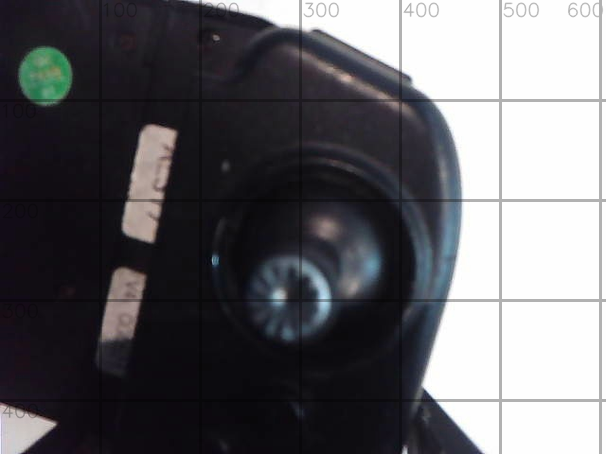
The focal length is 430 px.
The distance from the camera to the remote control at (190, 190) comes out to 64mm.
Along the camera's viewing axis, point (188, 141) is 63mm out.
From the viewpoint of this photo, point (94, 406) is 83mm away.
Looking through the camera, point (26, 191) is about 76mm away.
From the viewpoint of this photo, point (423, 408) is 88mm away.
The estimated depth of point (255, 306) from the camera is 62mm.
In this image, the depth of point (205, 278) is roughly 64mm.
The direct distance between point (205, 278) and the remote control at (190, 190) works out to 13mm.
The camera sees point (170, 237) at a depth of 65mm.
